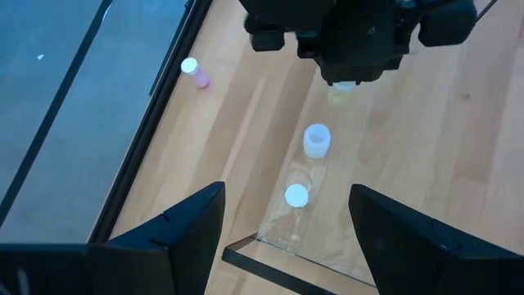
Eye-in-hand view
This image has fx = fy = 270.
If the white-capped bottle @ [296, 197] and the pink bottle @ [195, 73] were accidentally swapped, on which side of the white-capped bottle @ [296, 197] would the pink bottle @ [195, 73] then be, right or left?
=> right
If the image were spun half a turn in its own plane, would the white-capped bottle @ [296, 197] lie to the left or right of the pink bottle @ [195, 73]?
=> left
